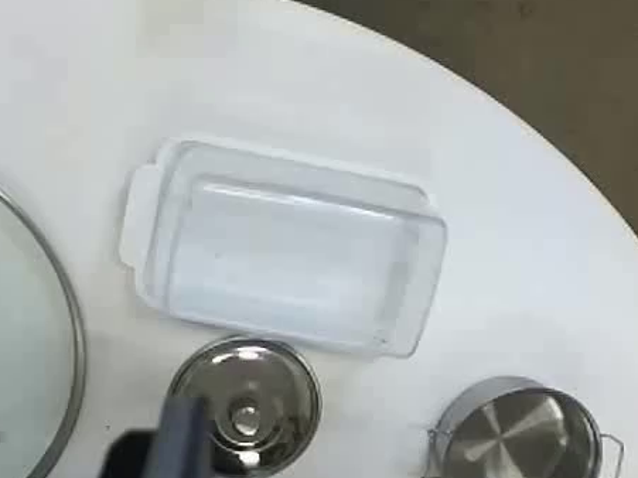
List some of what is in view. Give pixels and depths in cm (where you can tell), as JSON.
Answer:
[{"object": "small steel lid", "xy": [246, 403], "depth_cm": 58.5}, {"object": "clear plastic container", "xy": [296, 248]}, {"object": "small steel pot", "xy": [512, 458], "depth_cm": 57.7}]

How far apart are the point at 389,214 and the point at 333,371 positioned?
0.325 ft

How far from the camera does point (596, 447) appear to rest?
0.570 meters

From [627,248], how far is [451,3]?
29.93 inches

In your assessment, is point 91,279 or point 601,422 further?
point 601,422

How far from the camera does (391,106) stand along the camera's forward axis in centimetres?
57.5

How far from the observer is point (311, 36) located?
0.561 meters

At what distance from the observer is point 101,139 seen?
1.847 feet

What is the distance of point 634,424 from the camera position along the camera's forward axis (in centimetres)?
63.4

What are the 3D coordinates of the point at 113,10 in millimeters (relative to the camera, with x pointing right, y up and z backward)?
(-107, 118, -549)

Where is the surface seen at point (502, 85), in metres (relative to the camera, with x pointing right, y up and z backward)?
(0.233, 0.193, -1.342)

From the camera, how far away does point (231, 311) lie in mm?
575

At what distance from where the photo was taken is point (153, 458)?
0.437 ft

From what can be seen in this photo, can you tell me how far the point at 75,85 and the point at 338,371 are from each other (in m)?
0.216

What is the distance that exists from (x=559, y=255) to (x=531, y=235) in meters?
0.022

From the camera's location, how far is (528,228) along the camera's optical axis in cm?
59.8
